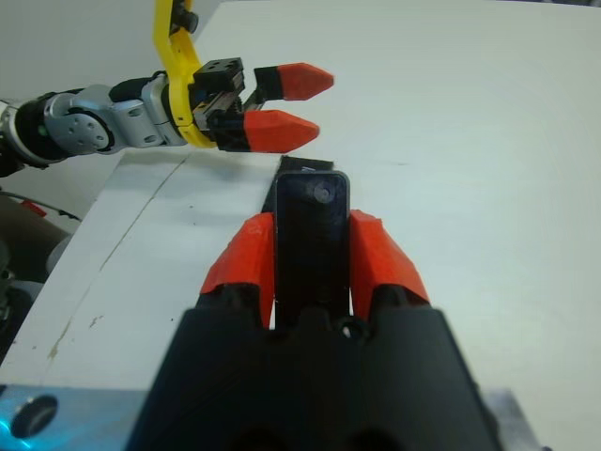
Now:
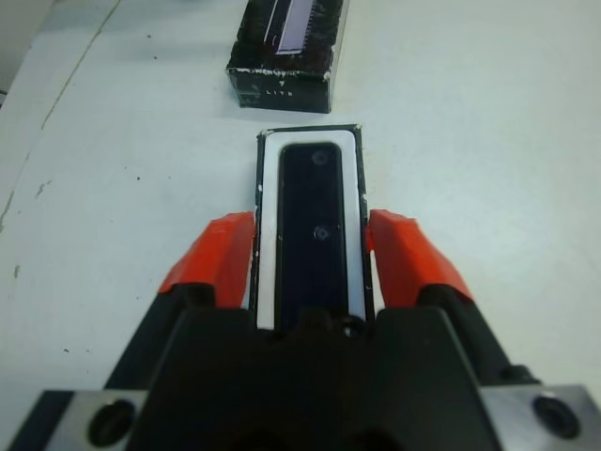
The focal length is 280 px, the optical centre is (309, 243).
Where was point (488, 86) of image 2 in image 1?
[425, 264]
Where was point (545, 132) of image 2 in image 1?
[464, 301]
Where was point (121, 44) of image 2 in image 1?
[170, 208]
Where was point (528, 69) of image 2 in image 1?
[452, 251]
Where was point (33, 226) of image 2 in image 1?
[84, 353]
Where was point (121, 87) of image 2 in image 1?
[167, 243]
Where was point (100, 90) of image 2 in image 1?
[151, 244]
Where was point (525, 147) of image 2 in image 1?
[450, 311]
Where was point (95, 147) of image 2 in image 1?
[142, 290]
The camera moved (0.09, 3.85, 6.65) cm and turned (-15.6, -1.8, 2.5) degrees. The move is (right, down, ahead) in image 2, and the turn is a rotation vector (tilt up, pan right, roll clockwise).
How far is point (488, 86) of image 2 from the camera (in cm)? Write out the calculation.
Match in image 1: (425, 264)
Lens distortion: small
With the camera's turn undone = (425, 264) rotated by (15.6, 1.8, -2.5) degrees = (437, 181)
Parallax in y = 181 - 86 = 95 px
Pixels from centre = 181 - 243 = -62 px
Depth = (focal length * move down - pixels from centre * move ahead) / parallax = (280 * 3.85 - (-62) * 6.65) / 95 = (1078 - (-412.3)) / 95 = 1490.3 / 95 = 15.7 cm
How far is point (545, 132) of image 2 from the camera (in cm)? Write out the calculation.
Match in image 1: (464, 301)
Lens distortion: small
With the camera's turn undone = (464, 301) rotated by (15.6, 1.8, -2.5) degrees = (474, 217)
Parallax in y = 217 - 132 = 85 px
Pixels from centre = 217 - 243 = -26 px
Depth = (focal length * move down - pixels from centre * move ahead) / parallax = (280 * 3.85 - (-26) * 6.65) / 85 = (1078 - (-172.9)) / 85 = 1250.9 / 85 = 14.7 cm
